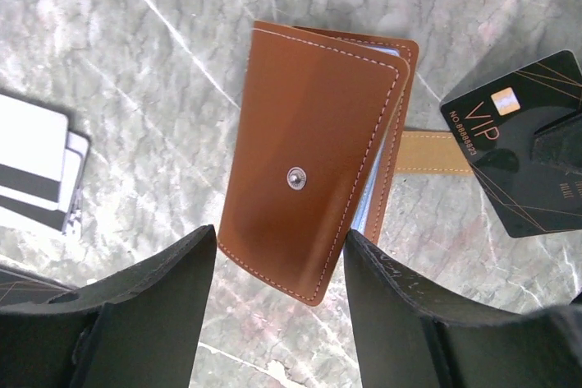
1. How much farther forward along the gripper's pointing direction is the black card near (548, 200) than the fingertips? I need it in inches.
1.0 inches
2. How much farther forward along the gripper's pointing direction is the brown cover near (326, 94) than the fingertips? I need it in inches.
1.1 inches
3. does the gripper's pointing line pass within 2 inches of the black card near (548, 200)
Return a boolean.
False
